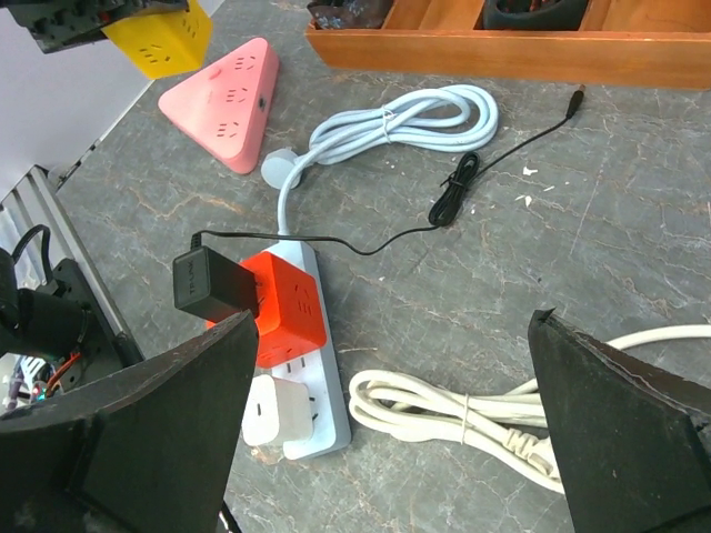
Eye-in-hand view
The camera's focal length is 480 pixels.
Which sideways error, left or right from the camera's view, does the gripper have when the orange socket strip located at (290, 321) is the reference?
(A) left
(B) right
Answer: B
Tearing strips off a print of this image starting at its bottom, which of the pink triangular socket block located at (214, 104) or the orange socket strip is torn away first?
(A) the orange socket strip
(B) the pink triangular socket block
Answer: A
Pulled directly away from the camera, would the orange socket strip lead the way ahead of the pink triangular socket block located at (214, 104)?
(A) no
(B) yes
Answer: A
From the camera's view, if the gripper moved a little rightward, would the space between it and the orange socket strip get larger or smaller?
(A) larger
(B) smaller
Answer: A
